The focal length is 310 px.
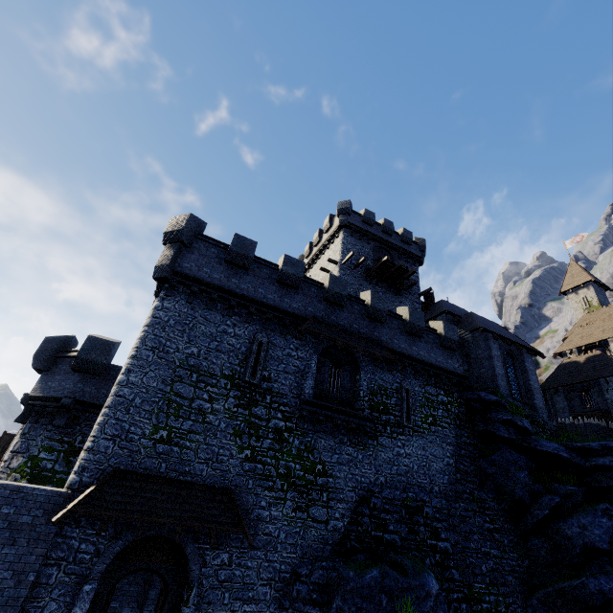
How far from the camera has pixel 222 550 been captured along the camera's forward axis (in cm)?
1135

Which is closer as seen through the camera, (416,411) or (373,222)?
(416,411)

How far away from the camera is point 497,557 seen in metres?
15.4

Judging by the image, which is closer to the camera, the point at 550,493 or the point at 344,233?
the point at 550,493

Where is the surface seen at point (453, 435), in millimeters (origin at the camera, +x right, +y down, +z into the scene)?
(8844, 7750, 18438)

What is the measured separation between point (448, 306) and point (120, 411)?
2793cm

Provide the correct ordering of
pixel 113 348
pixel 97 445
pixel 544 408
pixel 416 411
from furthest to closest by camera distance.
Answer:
pixel 544 408 > pixel 416 411 > pixel 113 348 > pixel 97 445

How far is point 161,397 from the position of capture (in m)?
12.7

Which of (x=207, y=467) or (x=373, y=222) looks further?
(x=373, y=222)

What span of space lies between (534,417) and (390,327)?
12.7 m

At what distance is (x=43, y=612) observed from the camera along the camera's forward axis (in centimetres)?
895

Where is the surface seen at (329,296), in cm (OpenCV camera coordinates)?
(132, -59, 1802)

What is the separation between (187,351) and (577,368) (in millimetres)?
33768

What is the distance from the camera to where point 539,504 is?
16750mm

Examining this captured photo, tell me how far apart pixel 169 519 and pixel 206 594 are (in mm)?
2970

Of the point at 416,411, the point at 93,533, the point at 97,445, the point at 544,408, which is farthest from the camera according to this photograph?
the point at 544,408

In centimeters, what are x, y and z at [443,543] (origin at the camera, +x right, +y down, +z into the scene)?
(650, 1120, 1448)

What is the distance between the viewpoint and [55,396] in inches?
599

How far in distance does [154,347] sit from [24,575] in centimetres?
771

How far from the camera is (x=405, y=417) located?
1734cm

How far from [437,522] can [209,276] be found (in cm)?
1664

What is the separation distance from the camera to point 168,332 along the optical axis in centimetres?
1391

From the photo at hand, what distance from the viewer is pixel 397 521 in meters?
14.2
